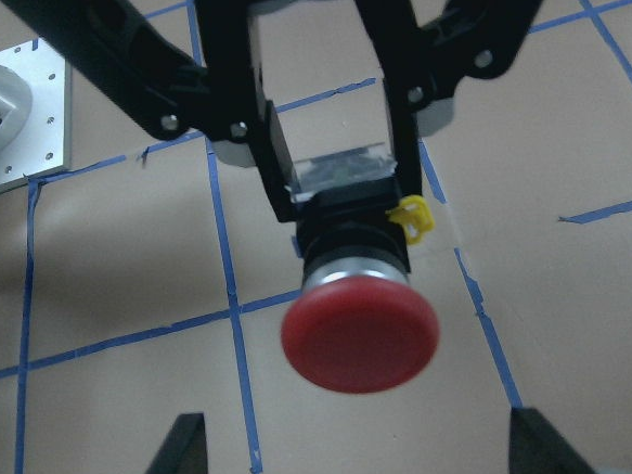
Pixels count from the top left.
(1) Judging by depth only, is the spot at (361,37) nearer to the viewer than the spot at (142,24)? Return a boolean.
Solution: false
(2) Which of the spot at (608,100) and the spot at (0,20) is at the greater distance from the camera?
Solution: spot at (0,20)
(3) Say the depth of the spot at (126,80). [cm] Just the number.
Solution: 19.5
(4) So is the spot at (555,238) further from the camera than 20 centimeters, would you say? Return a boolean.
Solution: true
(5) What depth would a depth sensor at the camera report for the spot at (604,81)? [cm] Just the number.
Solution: 52.9
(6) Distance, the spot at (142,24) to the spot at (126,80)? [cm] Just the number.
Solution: 2.5
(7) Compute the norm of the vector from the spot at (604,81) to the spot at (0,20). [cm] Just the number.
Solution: 87.2
